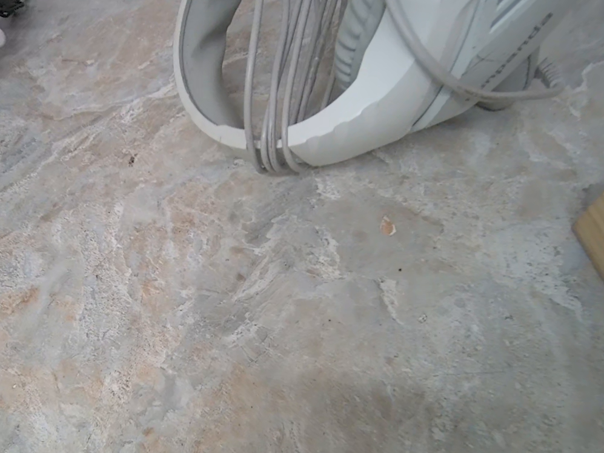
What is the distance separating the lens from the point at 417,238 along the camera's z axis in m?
0.250

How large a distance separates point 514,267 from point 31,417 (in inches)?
10.41

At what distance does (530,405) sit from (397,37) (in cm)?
15.8

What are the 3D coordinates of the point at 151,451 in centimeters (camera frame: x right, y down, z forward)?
(-7.3, 10.3, 17.7)

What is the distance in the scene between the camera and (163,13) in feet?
1.263

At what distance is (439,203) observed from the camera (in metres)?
0.263

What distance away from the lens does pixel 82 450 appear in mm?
175

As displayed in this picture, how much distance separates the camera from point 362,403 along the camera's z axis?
19.7 cm

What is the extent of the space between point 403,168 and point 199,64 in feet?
0.468

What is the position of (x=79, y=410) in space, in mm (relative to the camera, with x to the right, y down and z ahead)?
(-117, 91, 186)

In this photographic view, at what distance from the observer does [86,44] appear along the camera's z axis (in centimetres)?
36.6

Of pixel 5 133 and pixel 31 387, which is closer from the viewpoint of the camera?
pixel 31 387

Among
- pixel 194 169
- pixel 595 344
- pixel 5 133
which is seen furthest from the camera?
pixel 5 133

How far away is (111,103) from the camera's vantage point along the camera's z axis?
32.1cm

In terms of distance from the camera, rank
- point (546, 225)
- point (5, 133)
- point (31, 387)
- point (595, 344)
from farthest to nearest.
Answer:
point (5, 133), point (546, 225), point (595, 344), point (31, 387)

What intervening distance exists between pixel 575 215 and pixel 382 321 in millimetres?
116

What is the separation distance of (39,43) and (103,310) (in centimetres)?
29.2

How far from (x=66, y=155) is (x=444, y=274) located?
0.267m

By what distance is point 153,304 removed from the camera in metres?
0.222

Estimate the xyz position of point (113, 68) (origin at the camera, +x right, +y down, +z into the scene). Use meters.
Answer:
(-0.163, -0.127, 0.345)

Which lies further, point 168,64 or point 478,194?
point 168,64

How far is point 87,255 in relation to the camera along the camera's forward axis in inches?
9.46

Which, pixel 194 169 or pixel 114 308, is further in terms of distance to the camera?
pixel 194 169
